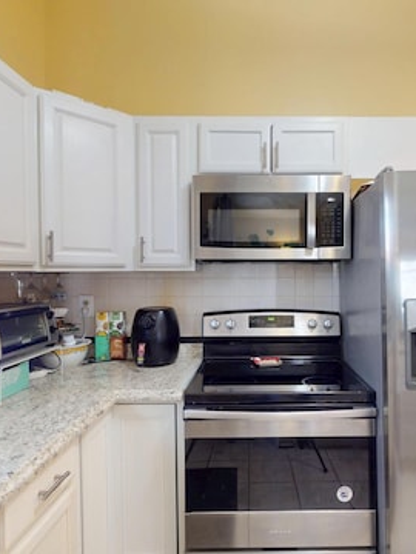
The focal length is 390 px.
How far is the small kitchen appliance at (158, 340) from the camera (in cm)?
184.6
